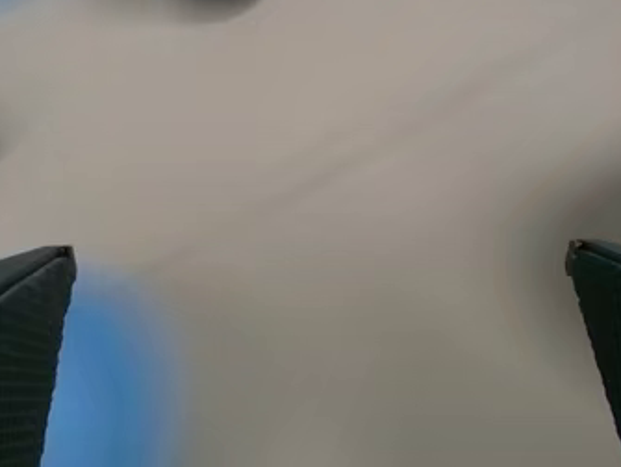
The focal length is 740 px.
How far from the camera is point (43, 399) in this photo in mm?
87

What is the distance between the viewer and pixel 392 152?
346 mm

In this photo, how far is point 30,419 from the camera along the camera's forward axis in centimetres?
8.2

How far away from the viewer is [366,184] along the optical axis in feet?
1.086

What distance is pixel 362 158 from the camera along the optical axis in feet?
1.138
